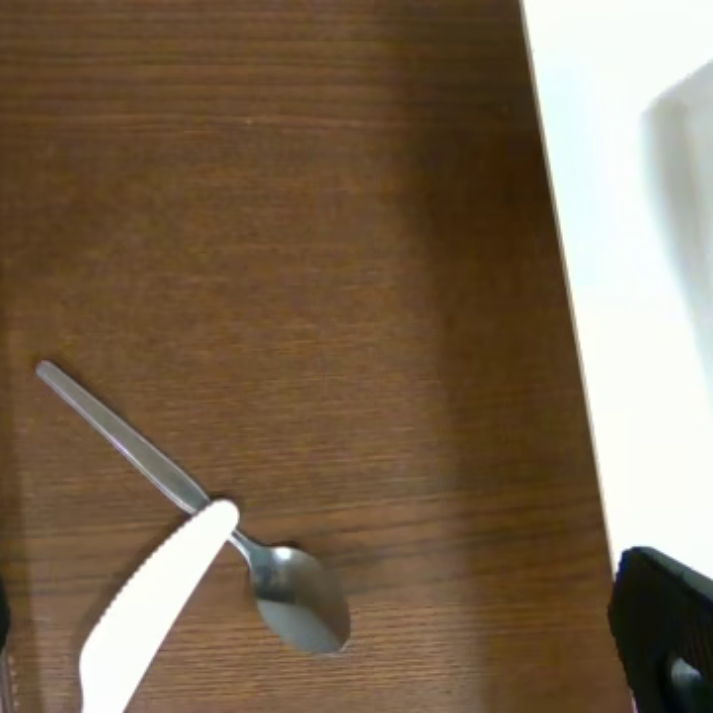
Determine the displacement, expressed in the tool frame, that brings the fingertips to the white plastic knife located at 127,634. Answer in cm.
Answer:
6.2 to the left, 10.7 down and 8.3 forward
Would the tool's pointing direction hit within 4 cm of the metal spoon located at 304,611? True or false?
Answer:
False.
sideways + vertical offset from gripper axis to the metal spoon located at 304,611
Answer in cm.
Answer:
0.2 to the left and 9.3 down
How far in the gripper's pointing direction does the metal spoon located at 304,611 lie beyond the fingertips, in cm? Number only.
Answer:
8.1
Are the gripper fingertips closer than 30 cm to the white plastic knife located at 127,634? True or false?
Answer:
True.
